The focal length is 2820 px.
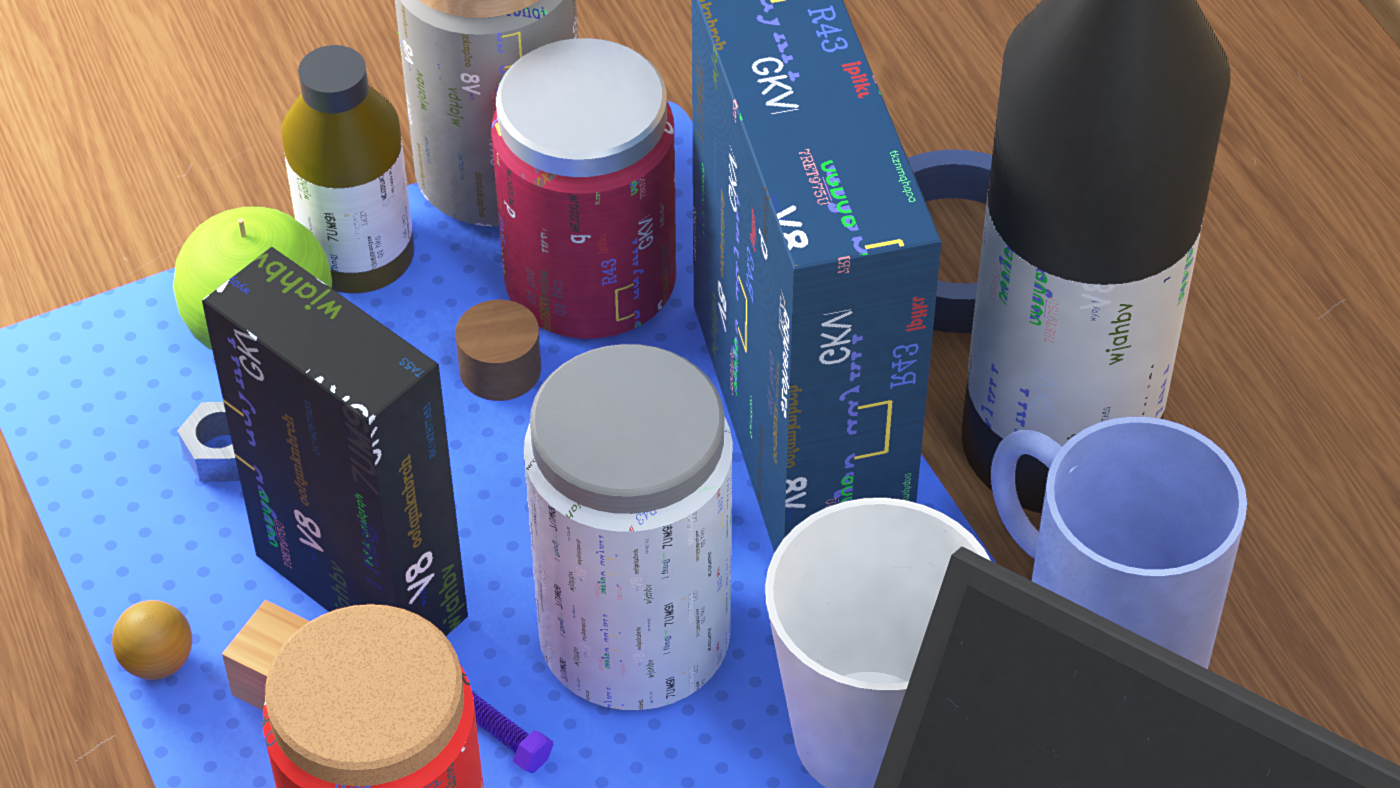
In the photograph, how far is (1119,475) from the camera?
1.167 metres

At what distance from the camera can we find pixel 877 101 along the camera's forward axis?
1.120 m

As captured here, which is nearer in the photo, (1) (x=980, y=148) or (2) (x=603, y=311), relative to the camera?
(2) (x=603, y=311)

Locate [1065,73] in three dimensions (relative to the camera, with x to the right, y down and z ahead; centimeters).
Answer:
(13.8, -12.1, 106.2)

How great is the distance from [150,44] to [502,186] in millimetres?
277

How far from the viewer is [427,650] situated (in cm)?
103.5

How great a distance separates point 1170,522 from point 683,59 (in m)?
0.390

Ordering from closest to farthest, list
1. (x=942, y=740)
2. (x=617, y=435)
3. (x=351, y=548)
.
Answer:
(x=942, y=740) < (x=617, y=435) < (x=351, y=548)

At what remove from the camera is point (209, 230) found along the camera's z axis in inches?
49.93

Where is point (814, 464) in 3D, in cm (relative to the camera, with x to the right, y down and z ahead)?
(4.7, 2.9, 116.4)

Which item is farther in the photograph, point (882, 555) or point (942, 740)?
point (882, 555)

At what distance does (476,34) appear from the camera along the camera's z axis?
4.095 feet

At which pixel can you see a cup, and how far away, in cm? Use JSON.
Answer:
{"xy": [855, 625], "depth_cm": 116.7}

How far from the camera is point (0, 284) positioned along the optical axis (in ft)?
4.370

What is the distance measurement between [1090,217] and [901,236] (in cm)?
7.8

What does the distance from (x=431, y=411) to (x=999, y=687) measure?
255mm

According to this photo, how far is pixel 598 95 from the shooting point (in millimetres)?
1235

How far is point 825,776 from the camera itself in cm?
114.8
